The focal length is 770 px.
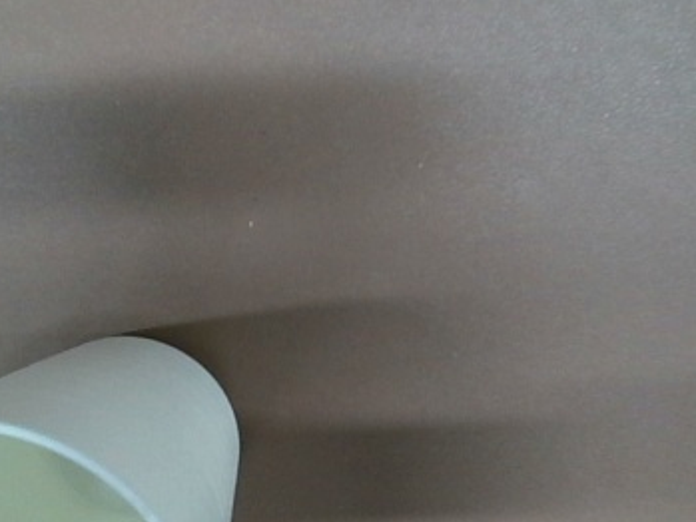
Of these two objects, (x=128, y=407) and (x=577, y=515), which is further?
(x=577, y=515)

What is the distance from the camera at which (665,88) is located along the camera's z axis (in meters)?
0.183

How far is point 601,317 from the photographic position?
0.195m

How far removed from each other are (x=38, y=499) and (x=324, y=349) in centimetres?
8.2

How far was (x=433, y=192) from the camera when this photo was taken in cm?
19.1

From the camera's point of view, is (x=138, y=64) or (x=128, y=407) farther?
(x=138, y=64)

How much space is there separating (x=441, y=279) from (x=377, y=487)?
6.0cm

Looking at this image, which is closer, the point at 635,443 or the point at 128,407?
the point at 128,407

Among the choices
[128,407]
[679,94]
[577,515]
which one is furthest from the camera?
[577,515]

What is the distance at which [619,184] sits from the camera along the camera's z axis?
7.41 inches

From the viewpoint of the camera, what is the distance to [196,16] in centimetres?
18.6

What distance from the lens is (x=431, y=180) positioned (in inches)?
7.50

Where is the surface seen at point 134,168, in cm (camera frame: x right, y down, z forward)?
(-5.4, -2.3, 19.4)

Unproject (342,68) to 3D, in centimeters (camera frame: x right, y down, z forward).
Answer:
(-0.1, -4.6, 18.7)

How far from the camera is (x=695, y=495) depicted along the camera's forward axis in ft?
0.664

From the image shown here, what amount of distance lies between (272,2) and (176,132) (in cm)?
3.9

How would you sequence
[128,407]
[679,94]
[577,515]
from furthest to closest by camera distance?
[577,515] → [679,94] → [128,407]

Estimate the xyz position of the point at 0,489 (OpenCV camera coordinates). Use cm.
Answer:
(-8.2, 5.4, 17.9)

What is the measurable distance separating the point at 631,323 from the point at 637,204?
0.099 feet

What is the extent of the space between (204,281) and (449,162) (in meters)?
0.069

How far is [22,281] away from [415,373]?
0.347ft

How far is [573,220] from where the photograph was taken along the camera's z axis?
190 millimetres

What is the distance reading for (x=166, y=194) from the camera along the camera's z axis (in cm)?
19.5
